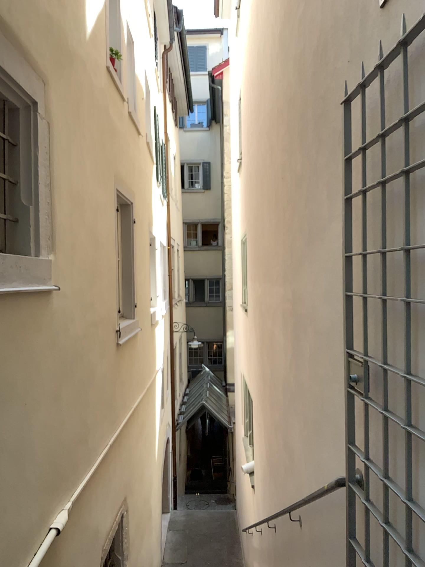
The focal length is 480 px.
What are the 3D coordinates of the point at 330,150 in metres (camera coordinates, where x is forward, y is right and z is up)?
(2.36, 0.57, 0.65)

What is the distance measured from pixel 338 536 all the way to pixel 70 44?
3684 millimetres

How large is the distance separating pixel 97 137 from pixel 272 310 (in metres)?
2.21

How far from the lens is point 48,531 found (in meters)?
3.01

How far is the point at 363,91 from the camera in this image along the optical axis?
1.69m

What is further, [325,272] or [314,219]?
[314,219]

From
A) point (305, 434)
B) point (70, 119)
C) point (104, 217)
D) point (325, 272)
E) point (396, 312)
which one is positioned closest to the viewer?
point (396, 312)

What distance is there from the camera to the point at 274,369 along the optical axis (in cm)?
408

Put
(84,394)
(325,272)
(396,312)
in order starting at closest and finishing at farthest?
1. (396,312)
2. (325,272)
3. (84,394)

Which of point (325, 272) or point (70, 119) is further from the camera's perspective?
point (70, 119)

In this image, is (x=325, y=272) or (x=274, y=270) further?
(x=274, y=270)

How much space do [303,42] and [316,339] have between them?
182 cm

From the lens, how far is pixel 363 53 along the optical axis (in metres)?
1.82

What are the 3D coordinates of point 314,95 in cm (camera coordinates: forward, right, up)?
(271, 57, 105)

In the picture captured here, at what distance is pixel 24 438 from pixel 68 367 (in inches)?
34.1

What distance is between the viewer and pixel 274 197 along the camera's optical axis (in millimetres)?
4281

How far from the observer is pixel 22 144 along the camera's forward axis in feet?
9.30

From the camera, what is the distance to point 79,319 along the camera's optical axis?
12.2 feet

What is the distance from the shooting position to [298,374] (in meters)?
3.35

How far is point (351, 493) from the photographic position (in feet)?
6.10

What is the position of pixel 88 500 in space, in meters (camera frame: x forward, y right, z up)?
(3.88, -1.01, -1.77)

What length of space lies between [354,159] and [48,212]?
6.56ft

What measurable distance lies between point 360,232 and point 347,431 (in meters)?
0.79
